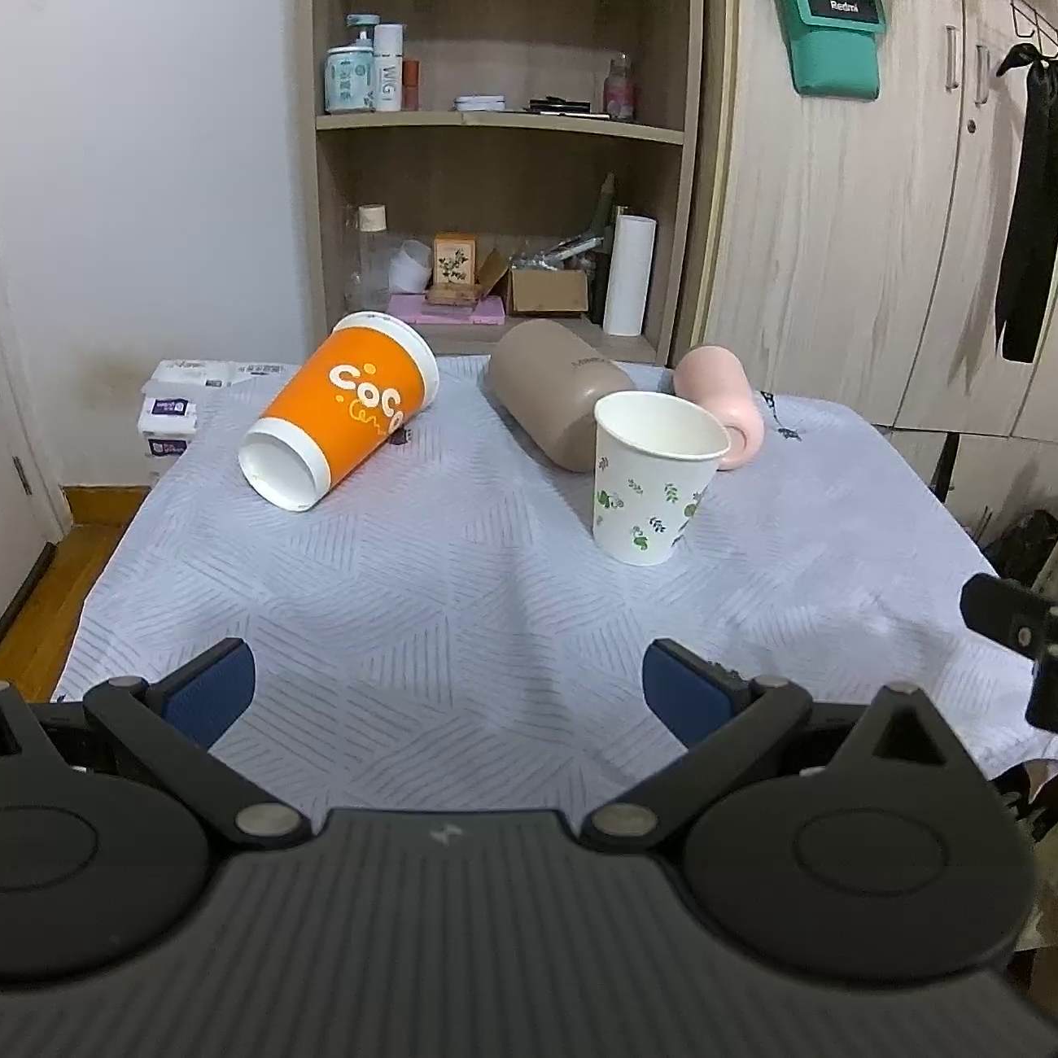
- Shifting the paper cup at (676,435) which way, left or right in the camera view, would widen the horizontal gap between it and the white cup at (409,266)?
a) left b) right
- b
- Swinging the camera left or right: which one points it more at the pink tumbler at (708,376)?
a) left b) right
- b
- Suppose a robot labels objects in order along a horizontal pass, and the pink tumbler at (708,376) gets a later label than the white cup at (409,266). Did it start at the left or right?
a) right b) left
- b
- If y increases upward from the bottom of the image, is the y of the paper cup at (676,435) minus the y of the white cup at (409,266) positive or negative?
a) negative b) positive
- a
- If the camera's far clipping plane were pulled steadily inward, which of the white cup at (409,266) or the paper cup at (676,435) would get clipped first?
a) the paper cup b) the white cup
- b
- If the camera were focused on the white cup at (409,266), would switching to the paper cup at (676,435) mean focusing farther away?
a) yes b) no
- b
